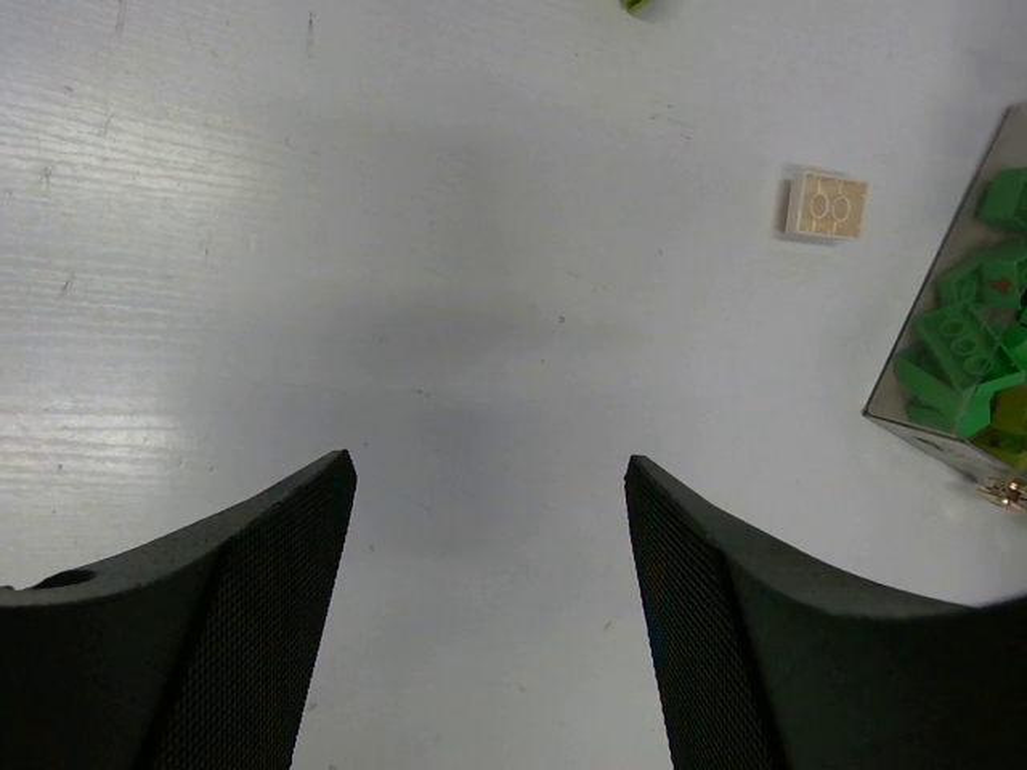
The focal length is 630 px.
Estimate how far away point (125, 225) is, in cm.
23.2
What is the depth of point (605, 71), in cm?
29.0
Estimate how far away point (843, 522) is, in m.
0.411
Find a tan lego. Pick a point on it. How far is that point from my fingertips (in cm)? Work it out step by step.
Where the fingertips would meet: at (486, 463), depth ≈ 14.9 cm
Tan lego: at (827, 204), depth ≈ 33.0 cm
Ahead = object depth - fingertip depth = 33.0 - 14.9 = 18.1 cm
Right of the fingertips ≈ 17.3 cm
Down from the fingertips ≈ -11.5 cm
Total distance = √(ahead² + right² + down²) = √(18.1² + 17.3² + (-11.5)²) = 27.6 cm
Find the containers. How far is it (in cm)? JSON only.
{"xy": [960, 225], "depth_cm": 39.0}
